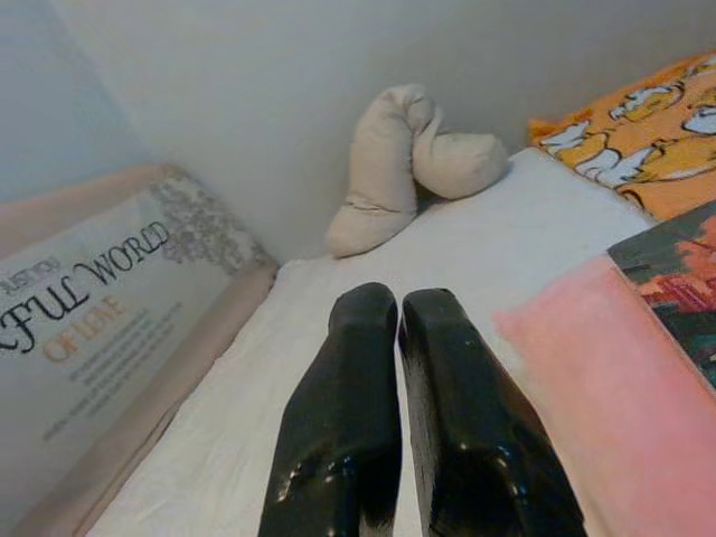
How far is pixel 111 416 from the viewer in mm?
741

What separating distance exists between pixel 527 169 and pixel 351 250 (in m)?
0.413

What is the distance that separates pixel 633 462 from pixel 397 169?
35.25 inches

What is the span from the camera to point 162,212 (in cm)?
107.8

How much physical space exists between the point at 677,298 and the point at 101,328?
2.802 ft

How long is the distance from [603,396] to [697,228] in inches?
4.33

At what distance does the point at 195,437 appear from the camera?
0.663 metres

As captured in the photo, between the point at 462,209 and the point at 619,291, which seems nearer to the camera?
the point at 619,291

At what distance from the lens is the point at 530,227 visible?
701 millimetres

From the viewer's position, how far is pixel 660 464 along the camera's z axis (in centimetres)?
16.8

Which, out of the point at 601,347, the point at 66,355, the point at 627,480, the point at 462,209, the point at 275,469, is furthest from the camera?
the point at 462,209

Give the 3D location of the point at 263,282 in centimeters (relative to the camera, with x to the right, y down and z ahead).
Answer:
(-26.7, 3.6, 122.6)

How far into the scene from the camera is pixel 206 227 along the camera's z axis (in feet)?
3.886

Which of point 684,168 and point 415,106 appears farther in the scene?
point 415,106

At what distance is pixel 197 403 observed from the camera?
2.516 feet

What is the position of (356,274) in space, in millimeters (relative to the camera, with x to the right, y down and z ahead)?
(-12, 11, 921)

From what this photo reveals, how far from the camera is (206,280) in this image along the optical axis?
1.087 meters

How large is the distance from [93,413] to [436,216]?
0.733m

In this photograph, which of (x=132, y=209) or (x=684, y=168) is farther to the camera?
(x=132, y=209)

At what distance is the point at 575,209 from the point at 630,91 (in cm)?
52.5

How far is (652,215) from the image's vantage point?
21.29 inches

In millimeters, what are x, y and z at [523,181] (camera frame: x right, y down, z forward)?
(315, -172, 888)

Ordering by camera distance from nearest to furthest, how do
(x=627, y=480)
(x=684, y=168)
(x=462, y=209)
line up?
(x=627, y=480) < (x=684, y=168) < (x=462, y=209)
